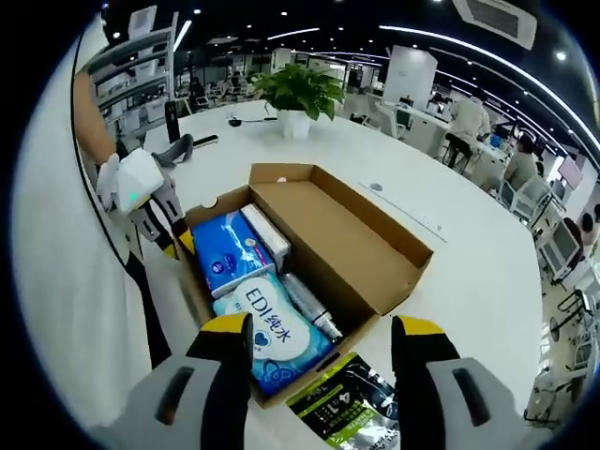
How much greater is the camera distance to the spot at 381,337 than to the spot at 279,371?
[A] 8.7 centimeters [B] 4.7 centimeters [C] 2.5 centimeters [D] 16.4 centimeters
Answer: [A] 8.7 centimeters
Let me know whether the spot at 400,325 is farther from the camera than 20 centimeters.
[A] No [B] Yes
Answer: [A] No
The spot at 368,285 is how far from the camera?
[A] 22.7 centimeters [B] 41.6 centimeters
Answer: [A] 22.7 centimeters
